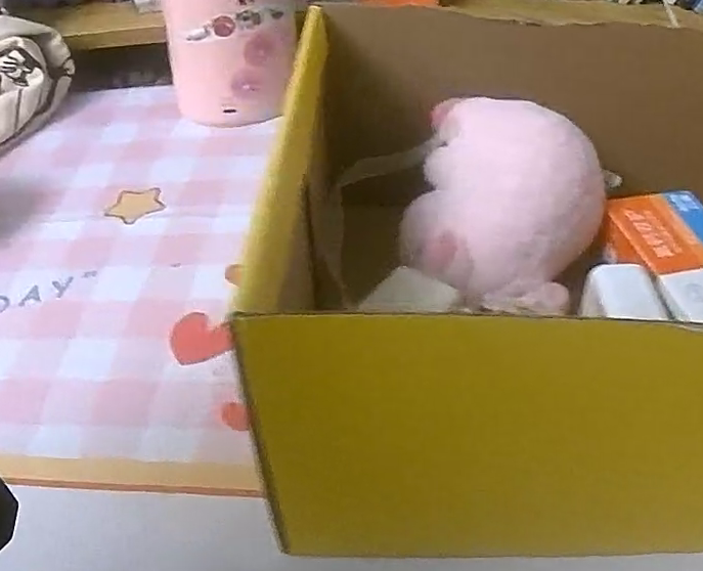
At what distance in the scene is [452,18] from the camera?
34.5cm

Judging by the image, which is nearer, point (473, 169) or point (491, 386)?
point (491, 386)

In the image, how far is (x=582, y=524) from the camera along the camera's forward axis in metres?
0.24

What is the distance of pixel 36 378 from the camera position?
0.34 metres

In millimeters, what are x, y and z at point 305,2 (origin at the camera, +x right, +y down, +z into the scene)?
(-35, -212, 542)

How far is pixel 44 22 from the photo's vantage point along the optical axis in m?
0.58

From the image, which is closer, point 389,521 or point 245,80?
point 389,521

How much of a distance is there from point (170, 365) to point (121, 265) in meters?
0.09

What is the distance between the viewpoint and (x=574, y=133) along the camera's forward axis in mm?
325

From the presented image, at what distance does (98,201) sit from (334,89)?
169 mm

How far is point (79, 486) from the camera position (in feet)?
0.95

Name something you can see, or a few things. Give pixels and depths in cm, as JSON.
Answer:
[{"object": "pink plush toy", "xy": [508, 199], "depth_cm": 31.3}, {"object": "orange box", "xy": [662, 228], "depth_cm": 33.1}, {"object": "yellow cardboard box", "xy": [610, 434], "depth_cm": 20.7}]

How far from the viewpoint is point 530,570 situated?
9.97 inches

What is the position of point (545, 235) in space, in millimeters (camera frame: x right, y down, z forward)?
(81, -22, 315)

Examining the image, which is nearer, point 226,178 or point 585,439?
point 585,439

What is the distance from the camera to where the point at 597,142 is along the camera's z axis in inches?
14.89

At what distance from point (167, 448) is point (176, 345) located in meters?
0.06

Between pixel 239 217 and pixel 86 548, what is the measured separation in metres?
0.21
